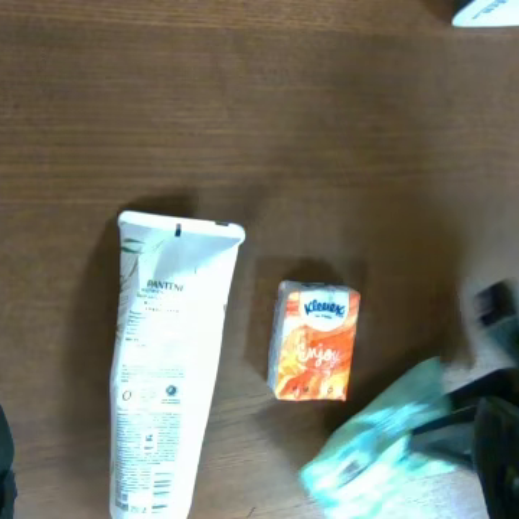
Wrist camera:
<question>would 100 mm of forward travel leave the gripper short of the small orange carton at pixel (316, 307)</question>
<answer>yes</answer>
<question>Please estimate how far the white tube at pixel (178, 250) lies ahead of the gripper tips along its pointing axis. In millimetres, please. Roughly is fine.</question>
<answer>173 mm</answer>
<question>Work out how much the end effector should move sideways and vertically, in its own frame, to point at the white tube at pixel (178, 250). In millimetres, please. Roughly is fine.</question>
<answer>left: 37 mm, down: 40 mm</answer>
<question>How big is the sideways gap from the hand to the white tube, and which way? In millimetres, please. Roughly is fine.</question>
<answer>left: 37 mm</answer>
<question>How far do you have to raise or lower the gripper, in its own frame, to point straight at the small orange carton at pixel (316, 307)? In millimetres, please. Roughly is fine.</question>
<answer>down: 86 mm</answer>
